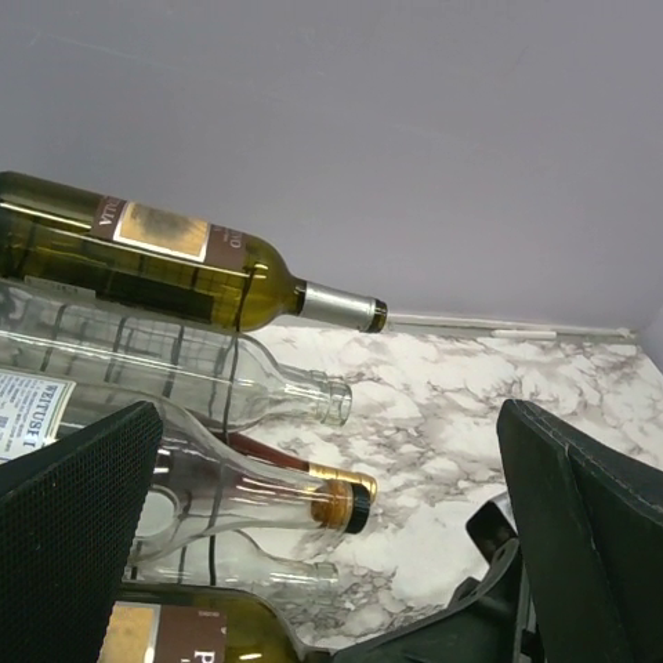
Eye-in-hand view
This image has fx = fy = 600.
Question: Determine how far the end effector tips are from the wine bottle seen at 158,261. In centimetres, please. Reply in plain English.
Answer: The gap between the jaw tips and the wine bottle seen at 158,261 is about 29.2 centimetres.

